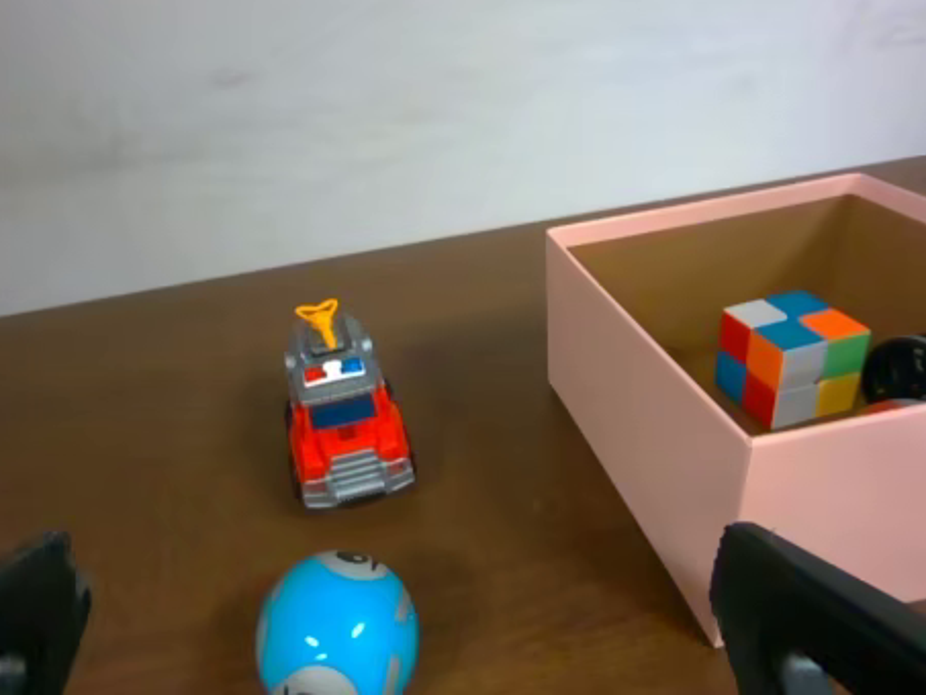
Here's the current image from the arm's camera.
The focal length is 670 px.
- Given the location of the cube at x=792, y=358, what camera-frame translation (left/right, up/down, forward/back) would bring the blue ball at x=336, y=624 to it?
- Right: 21.7 centimetres, then up: 8.6 centimetres, then forward: 10.3 centimetres
- Which way must the cube at x=792, y=358 move to reach the toy truck at x=350, y=448, left or right?
- Left
- Does the blue ball at x=336, y=624 need to move down or up in the image so that it reaches the toy truck at x=350, y=448?
- Up
- Is the blue ball at x=336, y=624 at a smaller or larger distance from the camera than the toy truck at x=350, y=448? Say closer or farther.
- Closer
- Is a finger opening of 3 centimetres too small for the toy truck at x=350, y=448? Write 1 for yes and 0 for no.
- 1
